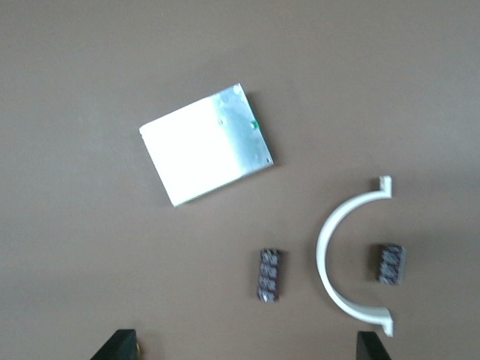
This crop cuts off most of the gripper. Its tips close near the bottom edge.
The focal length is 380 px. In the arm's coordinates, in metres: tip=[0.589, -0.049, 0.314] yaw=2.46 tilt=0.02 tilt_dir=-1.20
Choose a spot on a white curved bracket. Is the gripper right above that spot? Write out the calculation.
White curved bracket: at (375, 315)
Where the gripper would land: (267, 239)
Offset right in the image ≈ 0.135 m
Offset up in the image ≈ -0.095 m
Image right, in the arm's axes = (cos(yaw), sin(yaw)) = (cos(2.46), sin(2.46)) = (-0.777, 0.630)
Image up, in the arm's axes = (-sin(yaw), cos(yaw)) = (-0.630, -0.777)
Move = offset right × image right + offset up × image up = 0.135 × (-0.777, 0.630) + (-0.095) × (-0.630, -0.777) = (-0.045, 0.159) m
Goal = tip + move = (0.589, -0.049) + (-0.045, 0.159) = (0.544, 0.110) m
Distance to move = √((-0.045)² + 0.159²) = 0.165 m
Lined up (within 0.02 m)? 0.165 ≥ 0.02, so no
